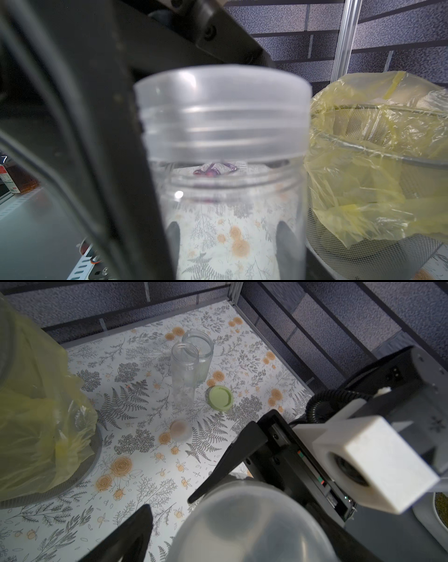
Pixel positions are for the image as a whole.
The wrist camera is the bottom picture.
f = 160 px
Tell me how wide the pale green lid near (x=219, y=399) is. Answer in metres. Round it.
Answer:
0.09 metres
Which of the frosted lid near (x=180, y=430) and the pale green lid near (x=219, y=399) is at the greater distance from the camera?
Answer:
the pale green lid
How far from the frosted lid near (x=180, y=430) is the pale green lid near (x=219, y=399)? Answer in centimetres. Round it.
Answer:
15 centimetres
